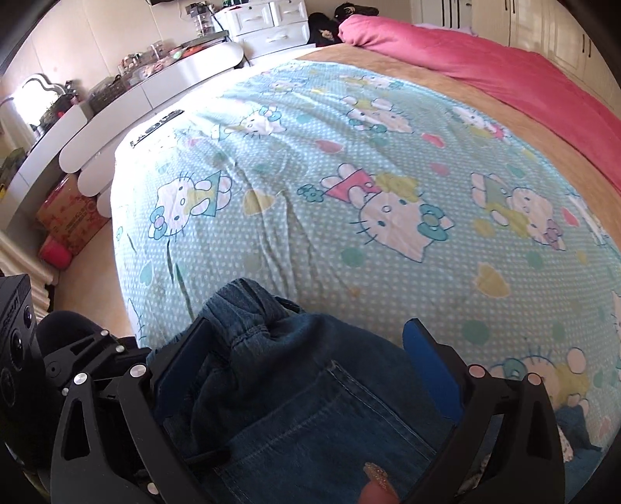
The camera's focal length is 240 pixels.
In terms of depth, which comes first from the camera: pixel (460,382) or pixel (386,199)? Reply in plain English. The closer one is pixel (460,382).
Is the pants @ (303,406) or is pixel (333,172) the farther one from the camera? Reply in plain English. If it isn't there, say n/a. The farther one is pixel (333,172).
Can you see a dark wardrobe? nope
